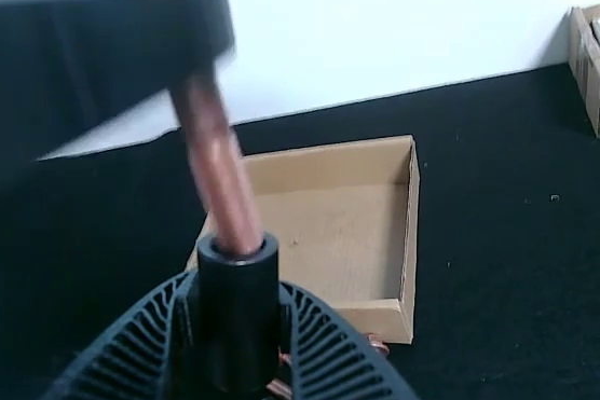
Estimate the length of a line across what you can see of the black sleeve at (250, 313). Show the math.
Real span ~ 2.0 cm
Opposite edges: (200, 315), (281, 312)
Apparent span = sqrt((281 - 200)**2 + (315 - 312)**2) = 81 px
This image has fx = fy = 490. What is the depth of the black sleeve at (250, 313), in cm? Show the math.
Distance from the camera = focal length * real span / apparent span = 490 * 2.0 / 81 = 12.1 cm
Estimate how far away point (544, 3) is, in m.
0.393
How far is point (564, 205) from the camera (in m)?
0.327
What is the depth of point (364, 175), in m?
0.403
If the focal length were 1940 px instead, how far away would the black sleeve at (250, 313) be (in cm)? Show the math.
Distance from the camera = focal length * real span / apparent span = 1940 * 2.0 / 81 = 47.9 cm
